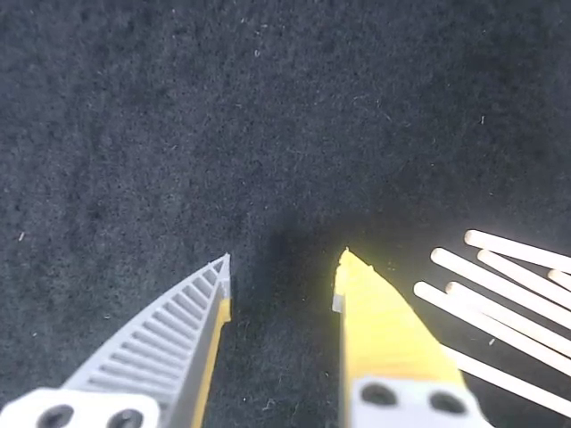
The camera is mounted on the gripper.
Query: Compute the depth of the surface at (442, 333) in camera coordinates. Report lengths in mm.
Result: 148
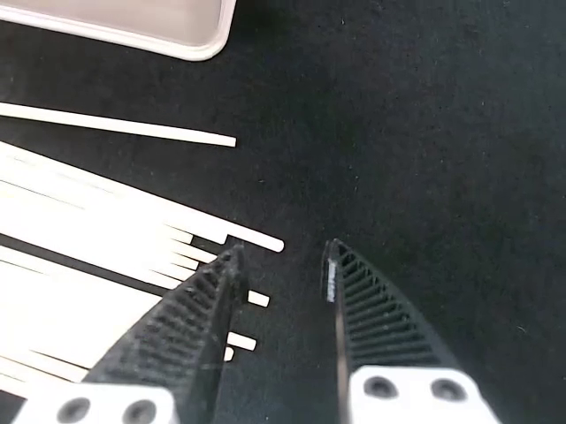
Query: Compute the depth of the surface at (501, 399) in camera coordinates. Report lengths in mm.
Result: 193
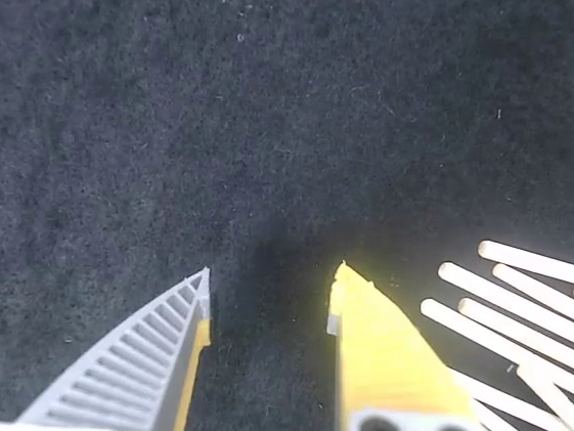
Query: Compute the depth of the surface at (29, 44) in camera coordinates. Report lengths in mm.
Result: 128
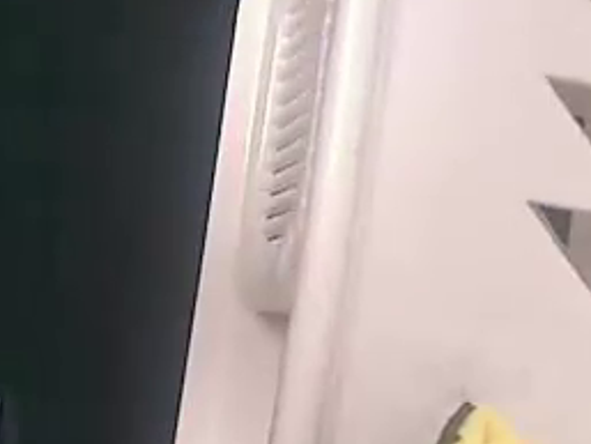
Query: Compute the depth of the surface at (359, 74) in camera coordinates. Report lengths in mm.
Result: 131
